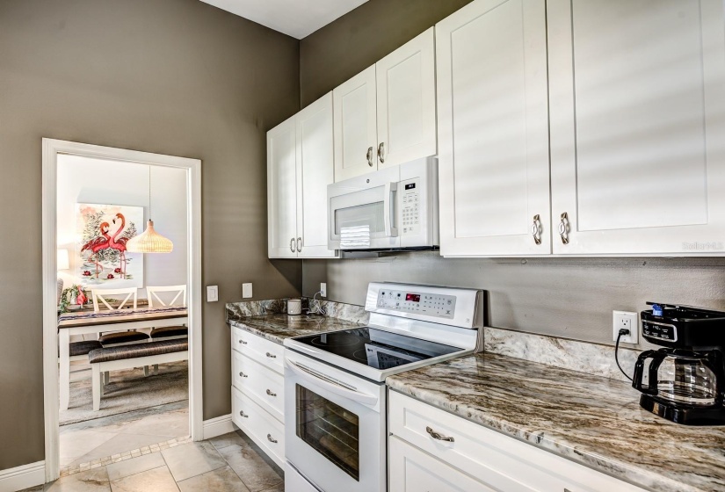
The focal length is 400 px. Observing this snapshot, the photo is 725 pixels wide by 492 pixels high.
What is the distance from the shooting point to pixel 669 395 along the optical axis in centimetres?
114

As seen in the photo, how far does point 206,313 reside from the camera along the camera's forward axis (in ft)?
9.48

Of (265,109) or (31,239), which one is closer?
(31,239)

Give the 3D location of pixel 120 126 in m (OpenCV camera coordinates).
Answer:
(-1.55, -0.77, 2.58)

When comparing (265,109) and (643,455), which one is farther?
(265,109)

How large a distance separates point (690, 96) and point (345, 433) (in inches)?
64.4

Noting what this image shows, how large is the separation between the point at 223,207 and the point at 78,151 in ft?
3.05

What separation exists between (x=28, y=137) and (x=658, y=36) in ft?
9.66

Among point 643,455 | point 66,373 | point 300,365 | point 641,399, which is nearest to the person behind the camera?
point 643,455

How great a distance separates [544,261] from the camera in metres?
1.69

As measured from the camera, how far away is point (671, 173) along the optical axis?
1.06 meters

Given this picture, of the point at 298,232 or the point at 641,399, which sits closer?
the point at 641,399

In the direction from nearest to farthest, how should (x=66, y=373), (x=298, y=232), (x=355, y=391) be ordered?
(x=355, y=391) < (x=298, y=232) < (x=66, y=373)

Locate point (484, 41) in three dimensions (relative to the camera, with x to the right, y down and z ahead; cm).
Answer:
(47, -78, 153)

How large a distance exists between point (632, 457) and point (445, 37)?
1.59 m

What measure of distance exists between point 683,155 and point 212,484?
8.73 ft

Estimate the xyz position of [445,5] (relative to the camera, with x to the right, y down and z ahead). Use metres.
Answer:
(0.45, -1.32, 2.19)

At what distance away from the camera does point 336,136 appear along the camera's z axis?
2340mm

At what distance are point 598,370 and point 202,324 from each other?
2.45 m

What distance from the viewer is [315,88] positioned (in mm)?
3213

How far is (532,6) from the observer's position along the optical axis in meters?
1.37

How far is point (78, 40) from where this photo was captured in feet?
8.04

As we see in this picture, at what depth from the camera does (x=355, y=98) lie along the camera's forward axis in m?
2.19
